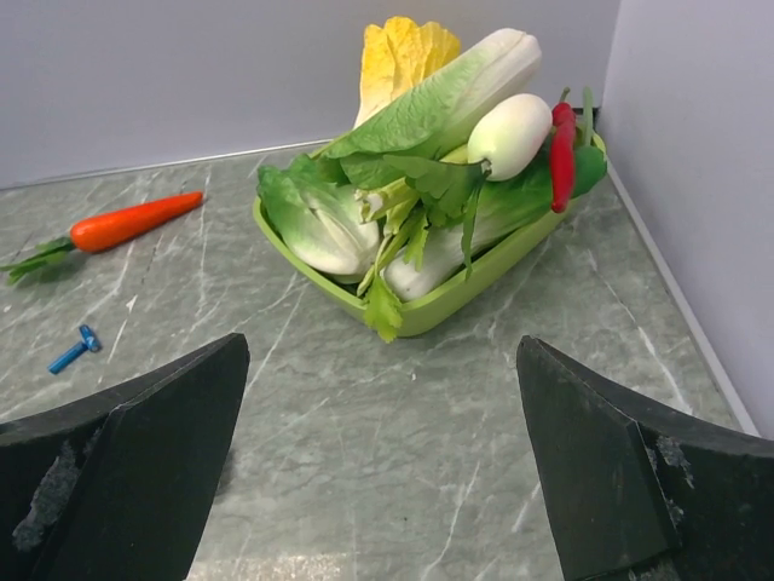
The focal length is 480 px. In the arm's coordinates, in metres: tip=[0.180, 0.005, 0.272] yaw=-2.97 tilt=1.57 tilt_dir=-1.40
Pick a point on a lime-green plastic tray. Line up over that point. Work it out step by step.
Lime-green plastic tray: pixel (428, 311)
Where the gripper would land: (445, 543)
Gap right in the picture ≈ 0.001 m
Gap up in the picture ≈ 0.173 m
Picture right, in the arm's axes = (cos(yaw), sin(yaw)) = (cos(-2.97), sin(-2.97)) = (-0.985, -0.171)
Picture up, in the arm's axes = (-sin(yaw), cos(yaw)) = (0.171, -0.985)
Move = gap right × picture right + gap up × picture up = 0.001 × (-0.985, -0.171) + 0.173 × (0.171, -0.985) = (0.029, -0.171) m
Target = tip + move = (0.180, 0.005) + (0.029, -0.171) = (0.209, -0.166) m
Length of the move = √(0.029² + (-0.171)²) = 0.173 m
Lined up already (within 0.02 m)? 0.173 ≥ 0.02, so no
